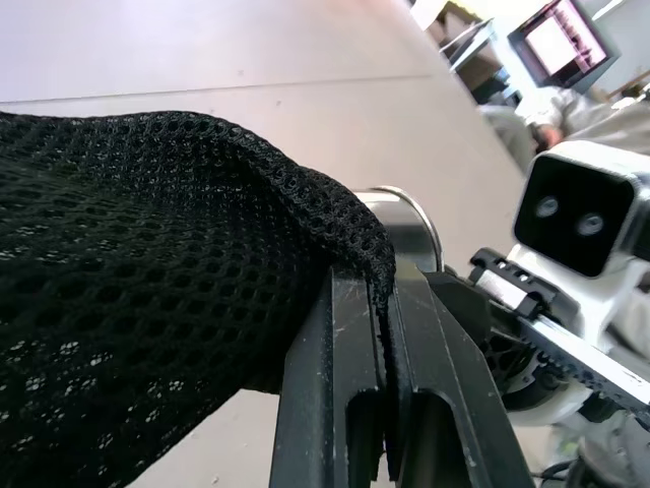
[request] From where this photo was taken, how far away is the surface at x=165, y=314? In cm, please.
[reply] About 6.7 cm
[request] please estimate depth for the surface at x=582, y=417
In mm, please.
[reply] About 165 mm
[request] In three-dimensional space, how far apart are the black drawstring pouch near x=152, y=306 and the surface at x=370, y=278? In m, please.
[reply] About 0.039 m
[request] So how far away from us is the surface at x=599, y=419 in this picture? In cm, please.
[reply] About 16.6 cm
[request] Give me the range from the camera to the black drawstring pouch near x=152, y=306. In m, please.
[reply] About 0.067 m
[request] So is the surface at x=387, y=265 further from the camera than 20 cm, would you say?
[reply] No
